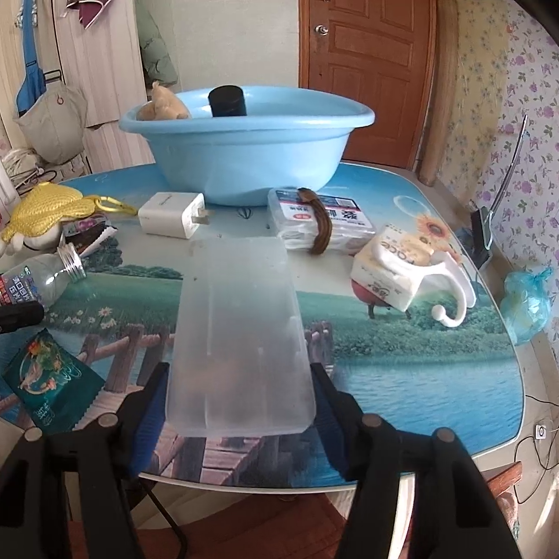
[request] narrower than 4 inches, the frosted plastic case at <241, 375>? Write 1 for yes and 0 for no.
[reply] 1
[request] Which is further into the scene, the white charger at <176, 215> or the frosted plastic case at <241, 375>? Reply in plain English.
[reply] Looking at the white charger at <176, 215> and the frosted plastic case at <241, 375>, the one further back is the white charger.
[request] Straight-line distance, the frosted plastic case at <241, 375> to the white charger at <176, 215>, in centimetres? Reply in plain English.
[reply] Measured in 3D, the distance from the frosted plastic case at <241, 375> to the white charger at <176, 215> is 14.1 centimetres.
